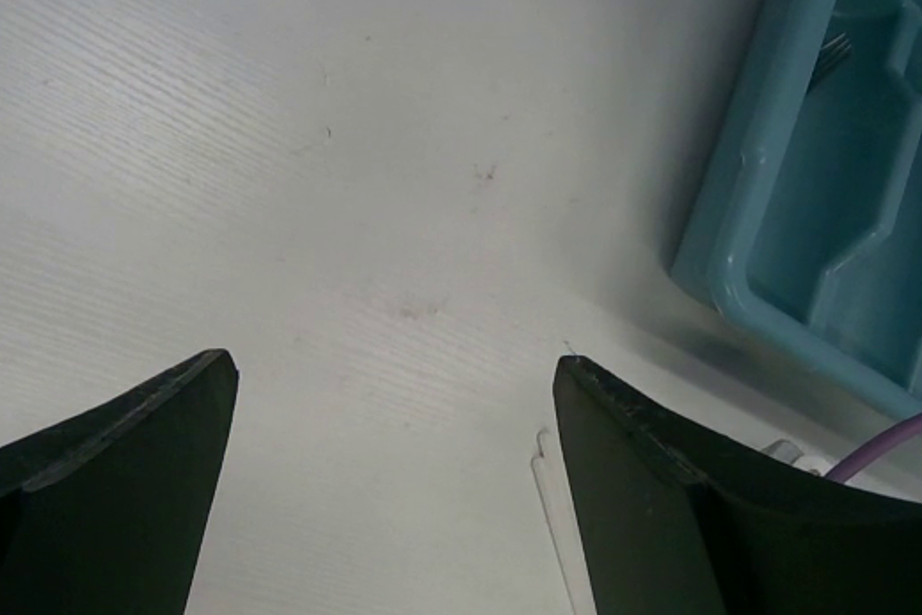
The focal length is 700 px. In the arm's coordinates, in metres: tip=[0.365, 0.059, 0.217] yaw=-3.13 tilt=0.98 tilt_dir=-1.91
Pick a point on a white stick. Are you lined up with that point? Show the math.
White stick: pixel (569, 564)
Where the gripper would land if it went straight down: (216, 329)
Offset right in the image ≈ 0.210 m
Offset up in the image ≈ -0.145 m
Image right, in the arm's axes = (cos(yaw), sin(yaw)) = (cos(-3.13), sin(-3.13)) = (-1.000, -0.012)
Image up, in the arm's axes = (-sin(yaw), cos(yaw)) = (0.012, -1.000)
Move = offset right · image right + offset up · image up = 0.210 · (-1.000, -0.012) + (-0.145) · (0.012, -1.000) = (-0.212, 0.142) m
Target = tip + move = (0.365, 0.059) + (-0.212, 0.142) = (0.153, 0.201) m
Length of the move = √((-0.212)² + 0.142²) = 0.255 m
Lined up (within 0.02 m)? 0.255 ≥ 0.02, so no
